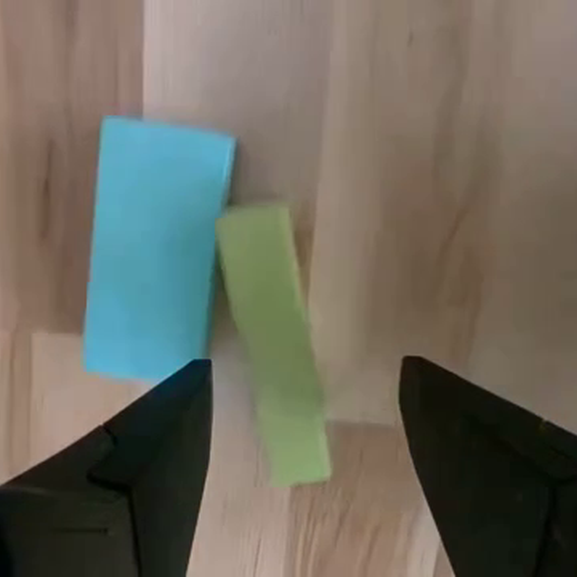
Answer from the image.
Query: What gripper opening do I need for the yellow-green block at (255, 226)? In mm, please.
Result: About 14 mm.
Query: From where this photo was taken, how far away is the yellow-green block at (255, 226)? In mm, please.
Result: About 108 mm.
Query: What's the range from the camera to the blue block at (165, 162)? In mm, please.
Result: About 116 mm.
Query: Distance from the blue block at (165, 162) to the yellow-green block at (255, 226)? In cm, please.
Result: About 2.6 cm.
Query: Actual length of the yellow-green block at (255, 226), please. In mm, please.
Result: About 62 mm.
